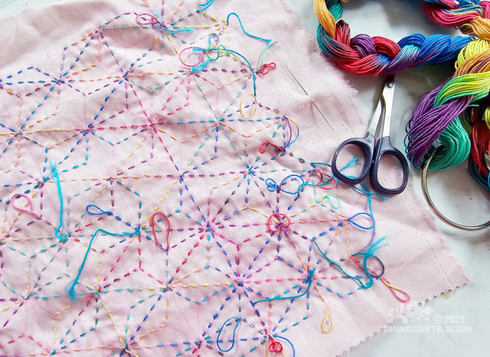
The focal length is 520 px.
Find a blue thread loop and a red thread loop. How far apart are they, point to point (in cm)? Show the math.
Blue thread loop: at (60, 196), depth ≈ 37.2 cm
Red thread loop: at (154, 232), depth ≈ 37.4 cm
Offset in the image plane ≈ 7.2 cm
Depth offset = 37.4 - 37.2 = 0.2 cm
Straight-line distance = √(offset in the image plane² + depth offset²) = √(7.2² + 0.2²) = 7.2 cm
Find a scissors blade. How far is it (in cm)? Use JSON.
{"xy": [388, 104], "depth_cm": 39.6}
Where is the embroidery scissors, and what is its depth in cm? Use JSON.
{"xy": [376, 149], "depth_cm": 38.8}
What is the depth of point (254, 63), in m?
0.398
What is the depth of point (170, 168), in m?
0.382
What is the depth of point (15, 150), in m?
0.377
